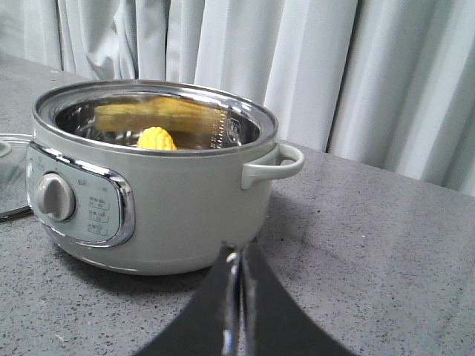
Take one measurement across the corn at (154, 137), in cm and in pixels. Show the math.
Physical size ≈ 3.9 cm
Endpoints: (140, 137), (172, 139)
Size in the image = √((172 - 140)² + (139 - 137)²) = 32 px
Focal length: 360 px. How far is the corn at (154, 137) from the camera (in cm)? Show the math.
Depth = focal length · physical size / size in the image = 360 · 3.9 / 32 = 43.9 cm
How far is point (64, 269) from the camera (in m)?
0.338
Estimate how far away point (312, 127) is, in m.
0.709
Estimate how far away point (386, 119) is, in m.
0.669
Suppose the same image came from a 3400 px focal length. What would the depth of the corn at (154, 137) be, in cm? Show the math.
Depth = focal length · physical size / size in the image = 3400 · 3.9 / 32 = 414.4 cm
